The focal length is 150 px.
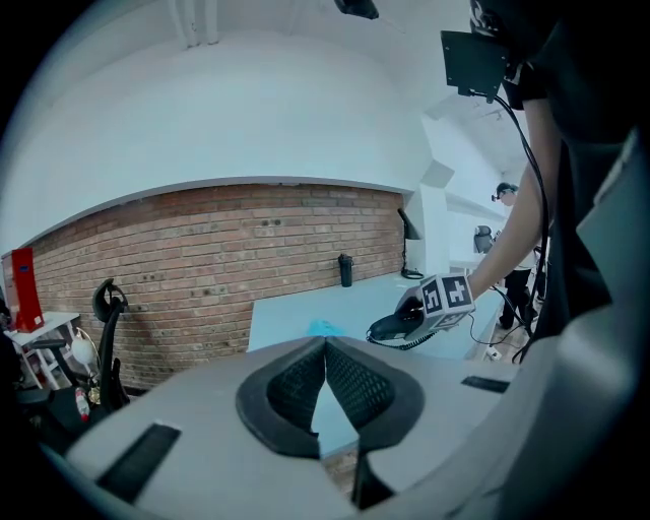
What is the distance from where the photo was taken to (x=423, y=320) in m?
0.287

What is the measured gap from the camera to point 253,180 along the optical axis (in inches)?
28.16

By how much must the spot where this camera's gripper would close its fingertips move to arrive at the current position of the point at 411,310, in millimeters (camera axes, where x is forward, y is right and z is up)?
(236, 215, -78)

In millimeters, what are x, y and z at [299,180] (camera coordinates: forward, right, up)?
(801, -139, 440)

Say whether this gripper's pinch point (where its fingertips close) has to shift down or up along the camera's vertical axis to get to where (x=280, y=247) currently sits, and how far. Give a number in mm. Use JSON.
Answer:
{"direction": "up", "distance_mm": 119}

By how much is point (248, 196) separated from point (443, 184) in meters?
1.587

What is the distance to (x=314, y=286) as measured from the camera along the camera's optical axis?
0.974 meters

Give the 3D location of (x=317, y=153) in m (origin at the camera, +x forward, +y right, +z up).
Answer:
(0.772, -0.037, 0.596)

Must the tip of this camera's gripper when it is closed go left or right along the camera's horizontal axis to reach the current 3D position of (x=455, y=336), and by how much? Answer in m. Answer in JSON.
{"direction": "right", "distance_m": 0.420}

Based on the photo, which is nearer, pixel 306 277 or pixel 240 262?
pixel 240 262

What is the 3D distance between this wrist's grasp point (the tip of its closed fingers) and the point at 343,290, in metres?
0.814

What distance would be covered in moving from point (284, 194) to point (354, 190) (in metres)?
0.497

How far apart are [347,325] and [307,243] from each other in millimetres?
566

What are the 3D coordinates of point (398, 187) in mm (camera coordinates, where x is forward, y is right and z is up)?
(1007, 552, 526)

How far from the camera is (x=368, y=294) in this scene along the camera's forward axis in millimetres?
825

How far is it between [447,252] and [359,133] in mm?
1258

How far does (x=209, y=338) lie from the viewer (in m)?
0.749

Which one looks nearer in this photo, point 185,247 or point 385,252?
point 185,247

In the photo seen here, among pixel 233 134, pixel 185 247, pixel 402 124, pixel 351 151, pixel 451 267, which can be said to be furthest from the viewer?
pixel 451 267

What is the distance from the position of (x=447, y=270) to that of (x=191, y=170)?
6.630 feet

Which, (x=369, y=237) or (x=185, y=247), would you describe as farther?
(x=369, y=237)

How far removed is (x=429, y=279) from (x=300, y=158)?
83.1cm

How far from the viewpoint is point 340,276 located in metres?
0.983

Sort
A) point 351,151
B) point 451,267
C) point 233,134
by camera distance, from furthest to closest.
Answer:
point 451,267
point 351,151
point 233,134

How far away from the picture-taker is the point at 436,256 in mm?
1145

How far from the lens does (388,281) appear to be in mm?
1003

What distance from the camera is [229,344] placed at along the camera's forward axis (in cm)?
79.6
